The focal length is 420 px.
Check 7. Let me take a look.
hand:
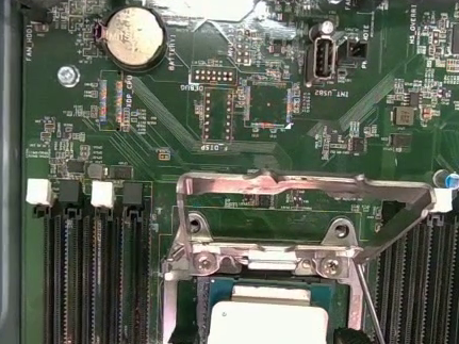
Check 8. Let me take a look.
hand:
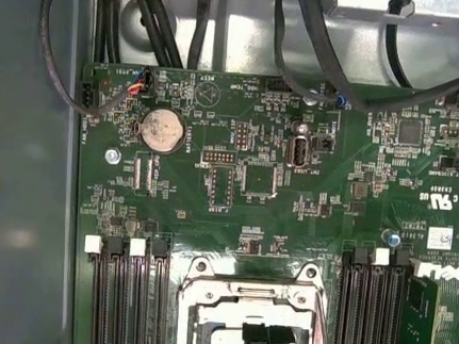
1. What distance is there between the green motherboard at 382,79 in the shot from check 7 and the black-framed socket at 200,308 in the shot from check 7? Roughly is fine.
11 centimetres or so.
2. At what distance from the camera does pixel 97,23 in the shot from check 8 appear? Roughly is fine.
About 22 centimetres.
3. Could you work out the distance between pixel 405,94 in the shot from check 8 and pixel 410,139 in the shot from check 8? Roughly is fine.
I'd say 2 centimetres.
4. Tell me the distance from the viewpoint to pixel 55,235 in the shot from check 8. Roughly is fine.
Close to 19 centimetres.
